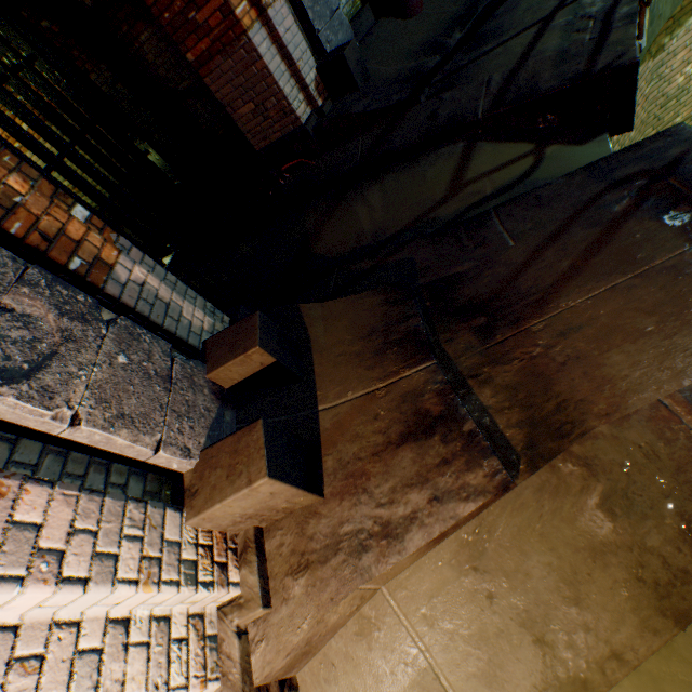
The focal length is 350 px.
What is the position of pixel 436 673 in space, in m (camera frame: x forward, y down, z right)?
(1.51, 1.42, 0.39)

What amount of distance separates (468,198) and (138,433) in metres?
3.13

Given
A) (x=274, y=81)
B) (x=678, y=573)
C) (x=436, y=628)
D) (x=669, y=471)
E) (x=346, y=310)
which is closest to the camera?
(x=678, y=573)

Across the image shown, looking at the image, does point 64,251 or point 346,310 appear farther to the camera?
point 346,310

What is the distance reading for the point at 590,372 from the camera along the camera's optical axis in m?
1.75

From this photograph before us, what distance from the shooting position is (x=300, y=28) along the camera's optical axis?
14.5ft

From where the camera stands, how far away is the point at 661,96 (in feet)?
16.3

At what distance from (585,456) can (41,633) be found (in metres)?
2.19

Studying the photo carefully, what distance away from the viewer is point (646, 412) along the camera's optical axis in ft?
5.11

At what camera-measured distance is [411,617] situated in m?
1.63

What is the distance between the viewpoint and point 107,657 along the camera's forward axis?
124 centimetres

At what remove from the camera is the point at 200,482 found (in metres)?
1.71

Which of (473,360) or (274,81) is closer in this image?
(473,360)

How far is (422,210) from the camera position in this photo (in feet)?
11.2

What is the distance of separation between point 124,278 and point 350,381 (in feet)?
4.91

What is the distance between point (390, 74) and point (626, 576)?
5.59 m

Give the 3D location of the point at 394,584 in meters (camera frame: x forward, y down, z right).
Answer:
(1.71, 1.18, 0.24)

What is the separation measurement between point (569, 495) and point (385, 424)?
93 cm

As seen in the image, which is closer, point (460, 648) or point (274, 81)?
point (460, 648)

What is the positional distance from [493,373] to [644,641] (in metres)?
1.20

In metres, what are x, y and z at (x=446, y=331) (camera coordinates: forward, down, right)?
(2.31, -0.10, 0.67)

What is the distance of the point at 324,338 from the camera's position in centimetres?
259

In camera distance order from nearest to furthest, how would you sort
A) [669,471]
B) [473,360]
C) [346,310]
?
[669,471], [473,360], [346,310]
